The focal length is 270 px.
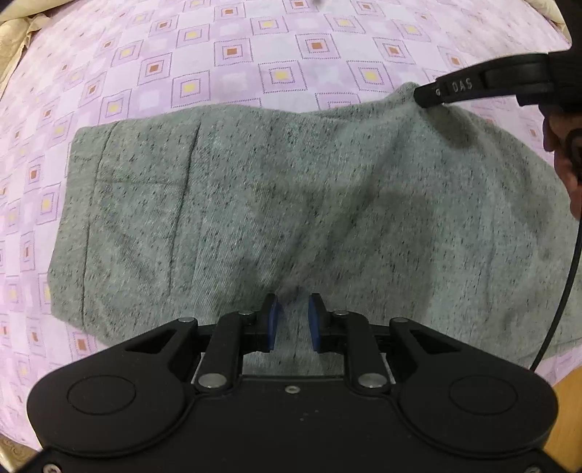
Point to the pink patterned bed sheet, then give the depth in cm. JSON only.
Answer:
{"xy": [254, 43], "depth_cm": 21.6}

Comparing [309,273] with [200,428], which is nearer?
[200,428]

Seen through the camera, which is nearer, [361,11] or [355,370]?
[355,370]

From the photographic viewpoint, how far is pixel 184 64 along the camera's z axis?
210 mm

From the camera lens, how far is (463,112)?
177 mm

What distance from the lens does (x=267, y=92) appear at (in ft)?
0.68

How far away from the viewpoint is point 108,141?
0.18 meters

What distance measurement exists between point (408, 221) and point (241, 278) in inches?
4.30

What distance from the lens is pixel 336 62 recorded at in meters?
0.22

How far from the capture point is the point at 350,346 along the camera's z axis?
7.5 centimetres

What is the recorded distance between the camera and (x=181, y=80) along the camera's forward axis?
20.7 cm

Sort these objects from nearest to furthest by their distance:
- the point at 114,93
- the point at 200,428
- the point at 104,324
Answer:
the point at 200,428 < the point at 104,324 < the point at 114,93

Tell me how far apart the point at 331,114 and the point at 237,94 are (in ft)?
0.28

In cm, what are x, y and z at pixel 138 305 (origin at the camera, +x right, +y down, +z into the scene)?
(-10.3, 4.4, 15.6)

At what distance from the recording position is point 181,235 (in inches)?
6.37

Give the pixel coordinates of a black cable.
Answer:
(562, 303)

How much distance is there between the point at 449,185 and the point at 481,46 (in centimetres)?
31.0

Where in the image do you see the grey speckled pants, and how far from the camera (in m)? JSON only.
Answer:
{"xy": [254, 203], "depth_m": 0.159}

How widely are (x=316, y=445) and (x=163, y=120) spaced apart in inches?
8.20

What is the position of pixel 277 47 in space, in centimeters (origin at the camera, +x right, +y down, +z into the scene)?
(-1.6, -18.5, 21.6)
